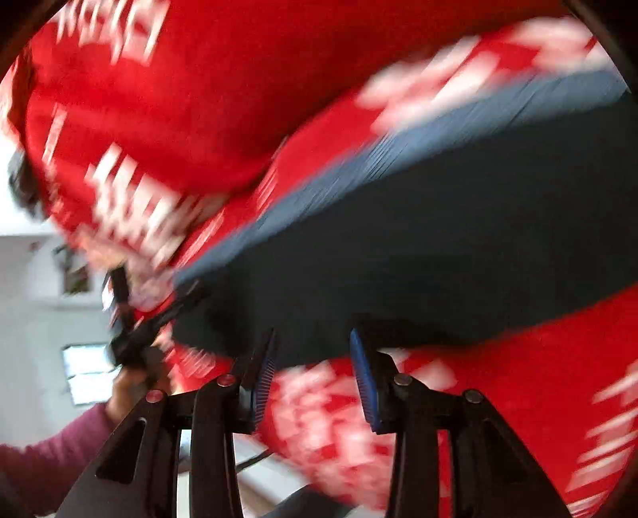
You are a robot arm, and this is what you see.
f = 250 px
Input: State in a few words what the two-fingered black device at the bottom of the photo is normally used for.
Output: Gripping and picking up objects
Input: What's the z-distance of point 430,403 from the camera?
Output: 6.2 cm
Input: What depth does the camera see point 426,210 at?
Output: 15.2 cm
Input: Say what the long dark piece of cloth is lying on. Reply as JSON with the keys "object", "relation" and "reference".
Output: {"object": "long dark cloth", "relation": "on", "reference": "red fabric with white markings"}
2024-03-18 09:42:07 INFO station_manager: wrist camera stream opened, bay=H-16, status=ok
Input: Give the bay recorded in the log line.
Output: H-16
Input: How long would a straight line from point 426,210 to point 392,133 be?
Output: 7.5 cm
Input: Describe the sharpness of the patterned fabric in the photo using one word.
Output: Blurry
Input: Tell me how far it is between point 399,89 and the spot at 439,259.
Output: 17.0 cm
